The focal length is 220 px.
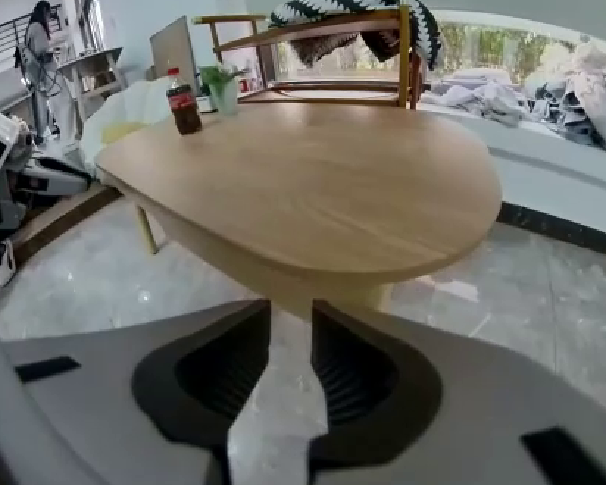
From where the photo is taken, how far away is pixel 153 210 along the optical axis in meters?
0.289

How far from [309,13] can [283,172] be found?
1.493 feet

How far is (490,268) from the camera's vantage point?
0.632m

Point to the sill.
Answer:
(590, 168)

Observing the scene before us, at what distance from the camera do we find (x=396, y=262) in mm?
157

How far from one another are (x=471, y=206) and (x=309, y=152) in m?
0.220

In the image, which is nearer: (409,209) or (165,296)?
(409,209)

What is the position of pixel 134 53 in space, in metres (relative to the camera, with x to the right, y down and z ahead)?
(-1.669, -1.765, 1.338)

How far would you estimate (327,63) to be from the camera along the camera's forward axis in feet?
3.231

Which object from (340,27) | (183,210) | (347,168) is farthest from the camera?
(340,27)

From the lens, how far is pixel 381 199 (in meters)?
0.209

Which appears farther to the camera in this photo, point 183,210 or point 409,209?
point 183,210

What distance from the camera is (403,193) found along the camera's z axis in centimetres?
21.3

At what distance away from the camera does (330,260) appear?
0.542ft

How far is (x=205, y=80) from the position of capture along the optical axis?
480 millimetres

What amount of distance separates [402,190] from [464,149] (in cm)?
16.6

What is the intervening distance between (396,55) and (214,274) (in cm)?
101.6

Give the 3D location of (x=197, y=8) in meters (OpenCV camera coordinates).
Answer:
(-0.602, -1.297, 0.749)
